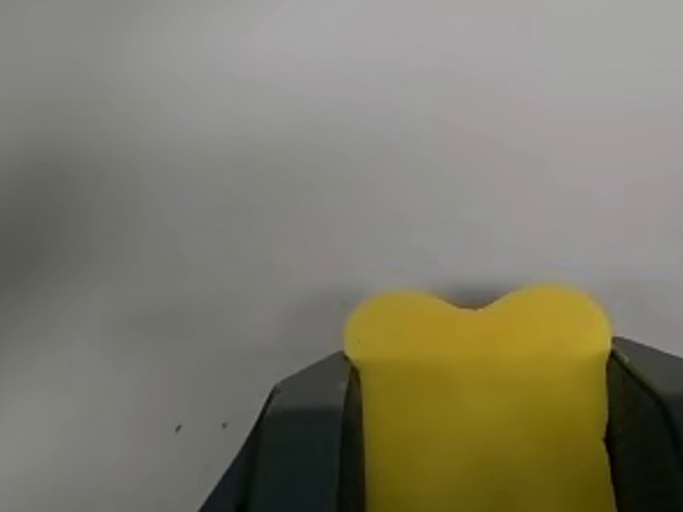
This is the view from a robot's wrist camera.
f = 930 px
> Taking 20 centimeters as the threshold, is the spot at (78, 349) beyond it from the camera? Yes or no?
No.
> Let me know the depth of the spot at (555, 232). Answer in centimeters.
Close to 11.4 centimeters.
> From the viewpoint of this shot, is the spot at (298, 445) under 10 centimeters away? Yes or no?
Yes.
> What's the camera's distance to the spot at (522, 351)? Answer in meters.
Depth: 0.092 meters.
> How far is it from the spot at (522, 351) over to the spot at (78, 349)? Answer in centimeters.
That's roughly 5.3 centimeters.
